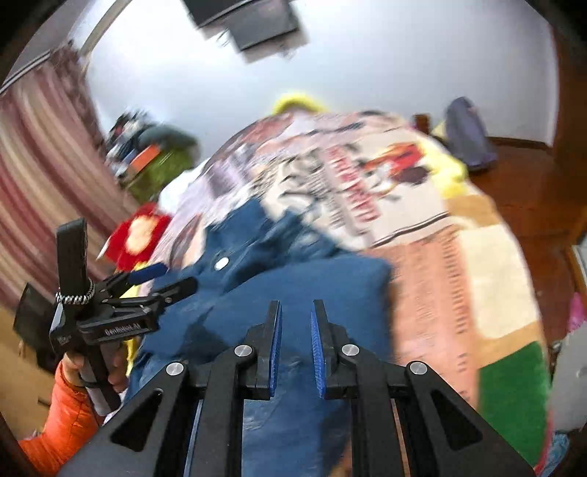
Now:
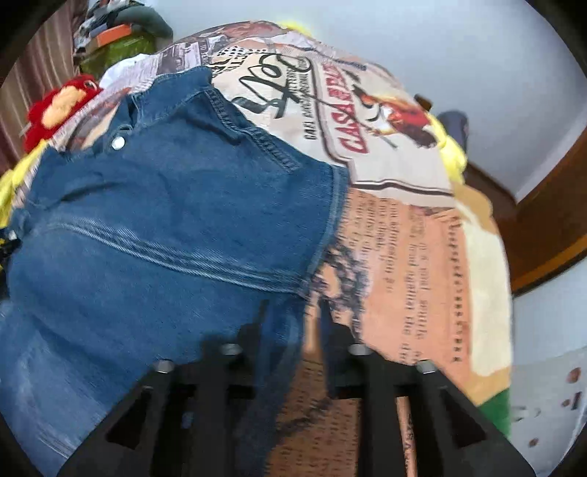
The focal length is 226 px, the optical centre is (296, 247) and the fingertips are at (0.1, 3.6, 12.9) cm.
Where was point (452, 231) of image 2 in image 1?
[448, 245]
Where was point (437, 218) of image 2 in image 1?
[435, 241]
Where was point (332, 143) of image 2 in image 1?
[352, 223]
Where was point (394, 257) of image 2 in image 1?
[404, 282]
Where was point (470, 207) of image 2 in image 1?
[466, 215]
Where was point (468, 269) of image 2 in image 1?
[465, 267]
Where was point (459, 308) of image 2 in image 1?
[458, 297]
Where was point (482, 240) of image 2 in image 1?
[481, 236]
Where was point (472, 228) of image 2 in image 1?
[469, 232]
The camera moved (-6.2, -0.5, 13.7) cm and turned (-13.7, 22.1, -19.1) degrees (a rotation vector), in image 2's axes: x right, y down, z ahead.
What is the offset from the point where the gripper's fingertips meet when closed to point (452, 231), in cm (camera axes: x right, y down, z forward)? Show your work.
Same point in image 1: (448, 245)
Lens distortion: large, but it has little effect on this depth
Without the rotation = (448, 245) rotated by (13.7, -22.1, 19.1) degrees = (347, 225)
Shift in x = 347 − 452 = -105 px
Pixels from centre = 347 − 296 = 51 px
Depth = (focal length × move right − pixels from centre × move ahead) / shift = (226 × (-6.2) − 51 × 13.7) / (-105) = (-1401.2 − 698.7) / (-105) = -2099.9 / (-105) = 20.0 cm
Right of the camera ≈ 16.9 cm
Down from the camera ≈ -1.7 cm
Offset = (right, down, depth) − fingertips = (16.9, -1.7, 20.0) − (0.1, 3.6, 12.9) = (16.8, -5.3, 7.1) cm
Between the fingers? no
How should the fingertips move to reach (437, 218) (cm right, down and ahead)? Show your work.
Same point in image 1: (435, 241)
Lens distortion: large, but it has little effect on this depth
Without the rotation = (435, 241) rotated by (13.7, -22.1, 19.1) degrees = (339, 218)
Shift in x = 339 − 437 = -98 px
Pixels from centre = 339 − 296 = 43 px
Depth = (focal length × move right − pixels from centre × move ahead) / shift = (226 × (-6.2) − 43 × 13.7) / (-98) = (-1401.2 − 589.1) / (-98) = -1990.3 / (-98) = 20.3 cm
Right of the camera ≈ 14.9 cm
Down from the camera ≈ -3.0 cm
Offset = (right, down, depth) − fingertips = (14.9, -3.0, 20.3) − (0.1, 3.6, 12.9) = (14.8, -6.6, 7.4) cm
Between the fingers? no
